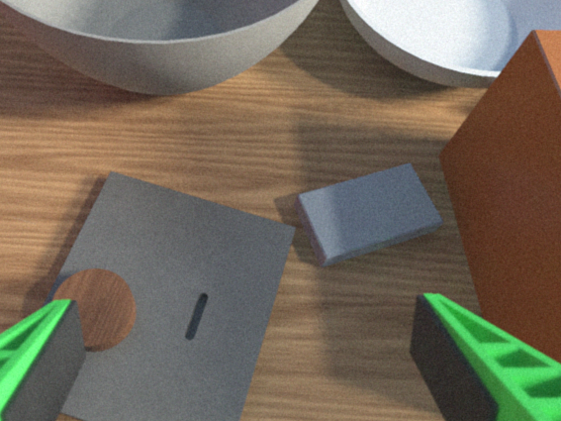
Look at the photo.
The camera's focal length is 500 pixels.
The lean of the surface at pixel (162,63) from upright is 15°.
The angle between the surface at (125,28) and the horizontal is 0°.
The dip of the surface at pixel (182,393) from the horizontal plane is 0°.
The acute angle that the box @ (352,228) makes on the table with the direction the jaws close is 19°.
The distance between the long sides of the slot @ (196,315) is 0.5 cm.
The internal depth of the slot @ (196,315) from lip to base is 0.6 cm.
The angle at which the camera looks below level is 61°.
